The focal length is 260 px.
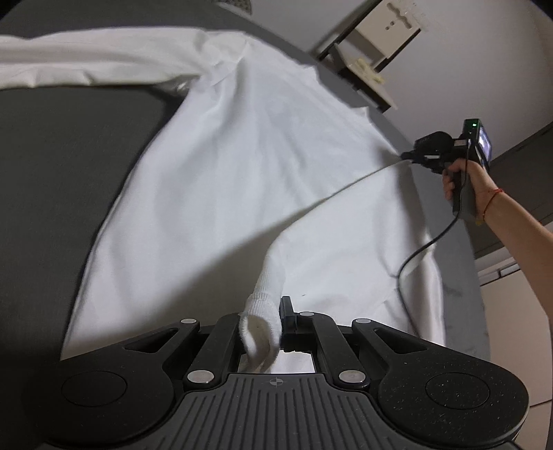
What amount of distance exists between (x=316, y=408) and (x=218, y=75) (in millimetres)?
305

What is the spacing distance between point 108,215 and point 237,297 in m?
0.101

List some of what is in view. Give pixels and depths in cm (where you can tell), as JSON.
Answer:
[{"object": "cable", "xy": [421, 249]}, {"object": "white long-sleeved shirt", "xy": [248, 166], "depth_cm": 21.8}]

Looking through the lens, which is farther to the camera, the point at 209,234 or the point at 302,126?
the point at 302,126

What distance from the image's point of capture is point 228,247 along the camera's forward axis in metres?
0.180

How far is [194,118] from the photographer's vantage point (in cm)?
19.0

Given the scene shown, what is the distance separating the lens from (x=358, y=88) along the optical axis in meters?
1.167

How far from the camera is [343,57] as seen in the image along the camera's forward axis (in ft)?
3.504

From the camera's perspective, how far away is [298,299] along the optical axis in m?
0.181

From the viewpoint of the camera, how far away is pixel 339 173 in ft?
1.013

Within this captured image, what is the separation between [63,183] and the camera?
117 mm

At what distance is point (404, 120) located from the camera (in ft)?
5.470

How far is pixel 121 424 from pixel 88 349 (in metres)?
0.086

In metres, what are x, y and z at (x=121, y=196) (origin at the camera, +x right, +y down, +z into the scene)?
(-0.096, -0.027, 0.138)

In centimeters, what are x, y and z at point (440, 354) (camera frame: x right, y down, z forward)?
(5.2, 3.6, 6.3)

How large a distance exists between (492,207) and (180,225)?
407 mm

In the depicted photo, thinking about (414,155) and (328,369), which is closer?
(328,369)
